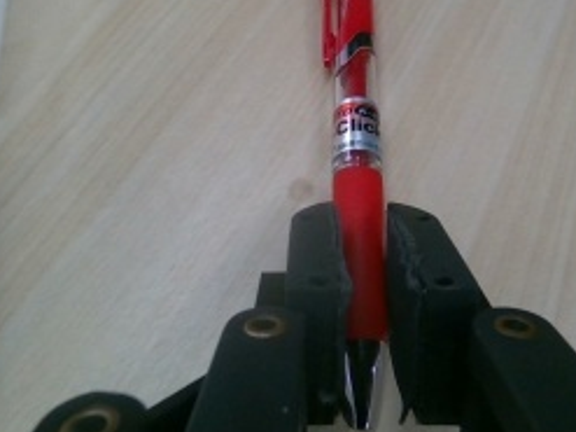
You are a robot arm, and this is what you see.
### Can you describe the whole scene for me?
A black gripper has its two jaws on either side of a red pen with a clear section and a silvery label. The pen lies on a pale surface with a wood-grain look. Little else is in view.

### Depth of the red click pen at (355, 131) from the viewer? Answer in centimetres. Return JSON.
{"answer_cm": 10.7}

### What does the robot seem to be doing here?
Gripping or picking up a pen

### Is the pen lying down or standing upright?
Lying down

